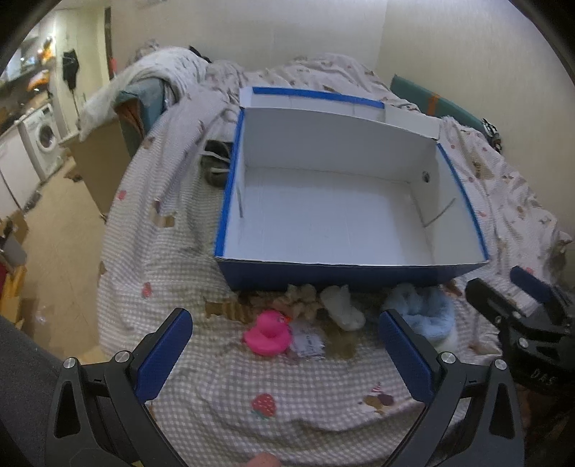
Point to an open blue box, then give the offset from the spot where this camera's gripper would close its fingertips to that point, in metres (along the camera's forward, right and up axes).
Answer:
[334,278], offset (0.083, 0.048, 0.001)

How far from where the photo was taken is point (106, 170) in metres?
0.593

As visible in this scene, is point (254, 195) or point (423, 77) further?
point (423, 77)

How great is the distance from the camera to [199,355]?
0.678 feet

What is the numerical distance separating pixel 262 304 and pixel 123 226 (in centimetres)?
26.5

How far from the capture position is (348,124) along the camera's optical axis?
290 millimetres

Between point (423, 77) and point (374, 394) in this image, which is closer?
point (374, 394)

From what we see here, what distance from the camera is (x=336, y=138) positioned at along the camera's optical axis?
0.315 m

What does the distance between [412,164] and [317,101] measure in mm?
274

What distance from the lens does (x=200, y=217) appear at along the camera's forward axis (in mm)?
342

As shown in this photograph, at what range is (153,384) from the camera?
62mm

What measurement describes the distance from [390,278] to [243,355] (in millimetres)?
177

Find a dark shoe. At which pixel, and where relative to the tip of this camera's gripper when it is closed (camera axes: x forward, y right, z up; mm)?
(216, 161), offset (271, -136, 198)

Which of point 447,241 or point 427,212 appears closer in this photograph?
point 447,241

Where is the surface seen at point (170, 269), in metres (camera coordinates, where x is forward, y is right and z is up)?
(0.275, -0.157, -0.035)

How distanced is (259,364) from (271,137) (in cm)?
31.0

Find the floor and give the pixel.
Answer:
[61, 229]

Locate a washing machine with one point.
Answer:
(45, 138)

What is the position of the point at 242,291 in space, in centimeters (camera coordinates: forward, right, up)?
(26.4, -5.3, -5.7)

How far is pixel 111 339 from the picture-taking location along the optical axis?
20.3 cm

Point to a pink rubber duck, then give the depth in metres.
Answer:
[267, 334], 0.203 metres

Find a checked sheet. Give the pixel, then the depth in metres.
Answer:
(295,398), 0.173 metres

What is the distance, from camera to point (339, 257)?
310mm
